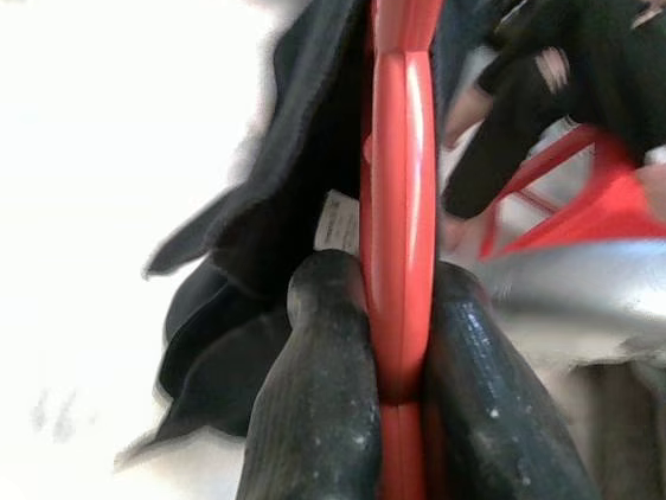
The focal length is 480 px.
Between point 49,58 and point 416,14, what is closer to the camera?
point 416,14

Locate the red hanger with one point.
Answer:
(401, 207)

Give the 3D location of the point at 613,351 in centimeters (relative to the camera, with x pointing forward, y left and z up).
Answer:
(31.8, -19.0, -6.9)

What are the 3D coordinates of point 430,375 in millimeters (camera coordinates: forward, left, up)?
(64, -13, -17)

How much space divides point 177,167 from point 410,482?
100.0cm

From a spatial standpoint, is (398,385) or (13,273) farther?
(13,273)

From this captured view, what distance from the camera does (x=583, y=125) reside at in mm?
995

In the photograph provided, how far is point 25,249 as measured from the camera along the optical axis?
82.3 cm

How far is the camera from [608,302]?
0.302m

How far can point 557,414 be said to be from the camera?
0.197 ft

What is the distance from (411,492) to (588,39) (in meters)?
1.043

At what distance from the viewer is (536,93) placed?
1007 millimetres

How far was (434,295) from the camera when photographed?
2.89 inches

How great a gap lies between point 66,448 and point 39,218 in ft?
1.301

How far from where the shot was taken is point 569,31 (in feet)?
3.027

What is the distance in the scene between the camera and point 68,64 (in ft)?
3.322

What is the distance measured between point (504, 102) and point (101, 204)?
0.866 m

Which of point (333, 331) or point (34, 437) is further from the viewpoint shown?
point (34, 437)
